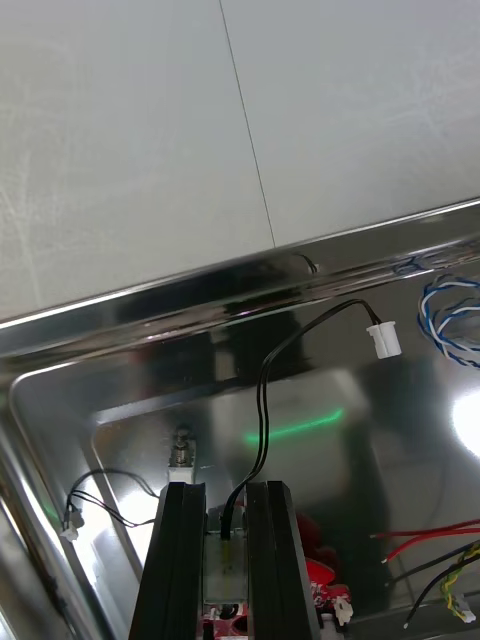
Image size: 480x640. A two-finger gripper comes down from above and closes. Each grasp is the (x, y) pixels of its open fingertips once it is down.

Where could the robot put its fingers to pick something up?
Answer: [[340, 340], [418, 335]]

